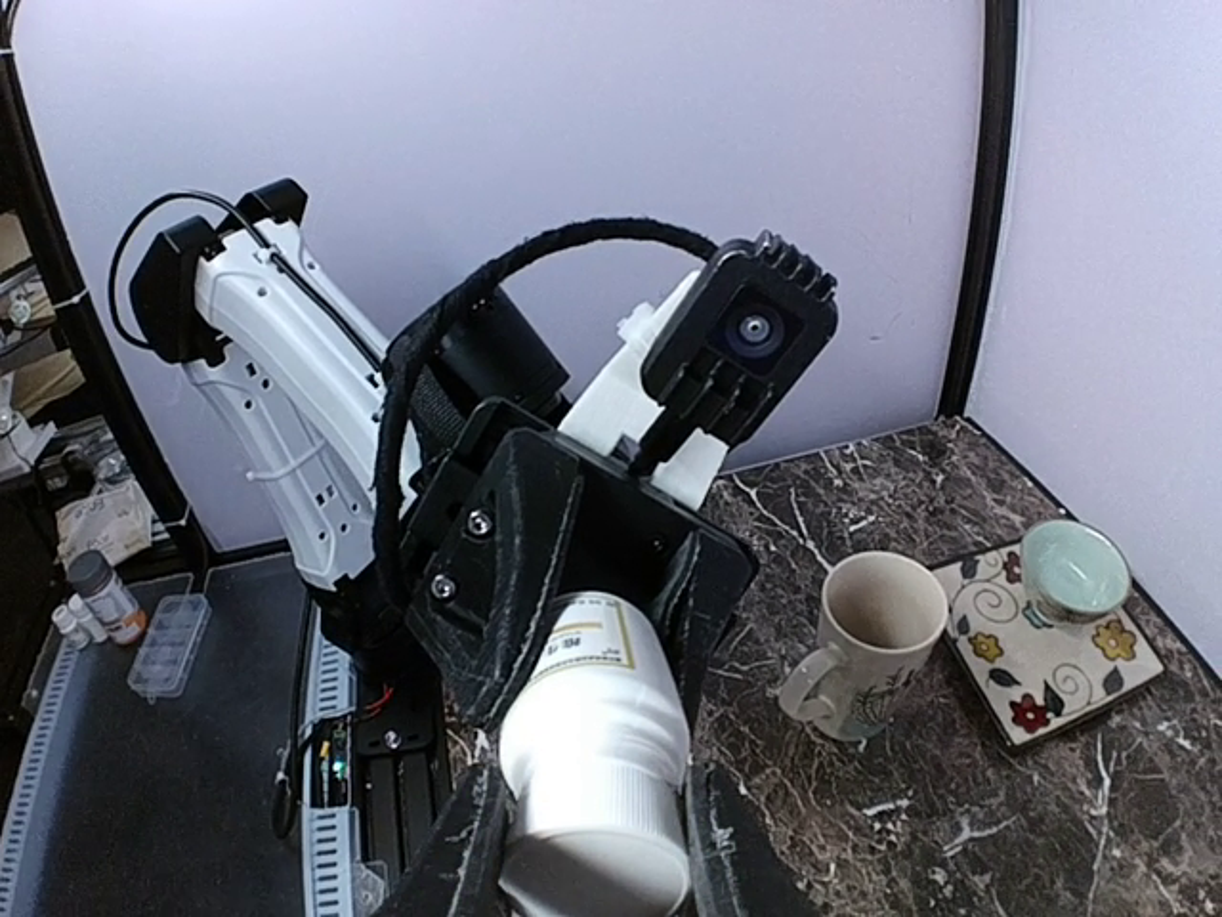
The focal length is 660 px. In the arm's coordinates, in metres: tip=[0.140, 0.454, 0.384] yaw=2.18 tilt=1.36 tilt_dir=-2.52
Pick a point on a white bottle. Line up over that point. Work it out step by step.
White bottle: pixel (596, 740)
Going straight down, the gripper lands at: (595, 792)
Error right in the image ~ 0.001 m
Error up in the image ~ 0.004 m
Image right, in the arm's axes = (cos(yaw), sin(yaw)) = (cos(2.18), sin(2.18)) = (-0.572, 0.820)
Image up, in the arm's axes = (-sin(yaw), cos(yaw)) = (-0.820, -0.572)
Move = error right * image right + error up * image up = 0.001 * (-0.572, 0.820) + 0.004 * (-0.820, -0.572) = (-0.004, -0.001) m
New position = tip + move = (0.140, 0.454) + (-0.004, -0.001) = (0.136, 0.453) m
Length of the move = sqrt((-0.004)**2 + (-0.001)**2) = 0.004 m
Lined up before moving (within 0.02 m)? 0.004 < 0.02, so yes
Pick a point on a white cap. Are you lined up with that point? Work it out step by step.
White cap: pixel (596, 849)
Going straight down, the gripper lands at: (595, 792)
Error right in the image ~ 0.001 m
Error up in the image ~ -0.014 m
Image right, in the arm's axes = (cos(yaw), sin(yaw)) = (cos(2.18), sin(2.18)) = (-0.572, 0.820)
Image up, in the arm's axes = (-sin(yaw), cos(yaw)) = (-0.820, -0.572)
Move = error right * image right + error up * image up = 0.001 * (-0.572, 0.820) + (-0.014) * (-0.820, -0.572) = (0.011, 0.009) m
New position = tip + move = (0.140, 0.454) + (0.011, 0.009) = (0.151, 0.463) m
Length of the move = sqrt(0.011**2 + 0.009**2) = 0.014 m
Lined up (within 0.02 m)? 0.014 < 0.02, so yes
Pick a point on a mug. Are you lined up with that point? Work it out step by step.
Mug: pixel (884, 610)
Going straight down, the gripper lands at: (595, 792)
Error right in the image ~ 0.196 m
Error up in the image ~ 0.246 m
Image right, in the arm's axes = (cos(yaw), sin(yaw)) = (cos(2.18), sin(2.18)) = (-0.572, 0.820)
Image up, in the arm's axes = (-sin(yaw), cos(yaw)) = (-0.820, -0.572)
Move = error right * image right + error up * image up = 0.196 * (-0.572, 0.820) + 0.246 * (-0.820, -0.572) = (-0.314, 0.020) m
New position = tip + move = (0.140, 0.454) + (-0.314, 0.020) = (-0.174, 0.474) m
Length of the move = sqrt((-0.314)**2 + 0.020**2) = 0.315 m
Lined up (within 0.02 m)? 0.315 >= 0.02, so no
